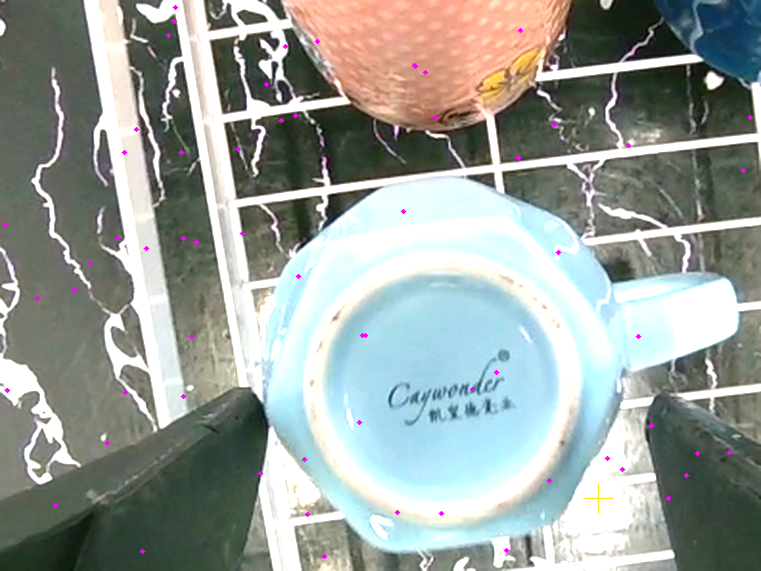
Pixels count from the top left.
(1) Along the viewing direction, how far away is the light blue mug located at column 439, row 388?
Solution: The depth of the light blue mug located at column 439, row 388 is 0.129 metres.
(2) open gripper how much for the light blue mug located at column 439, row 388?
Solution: The light blue mug located at column 439, row 388 is approximately 0.064 metres in width.
